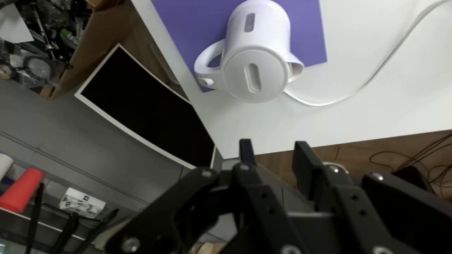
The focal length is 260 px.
physical length of the dark white-framed panel (centimeters)	73
distance from camera to the kettle (centimeters)	42
depth reading for the dark white-framed panel (centimeters)	126
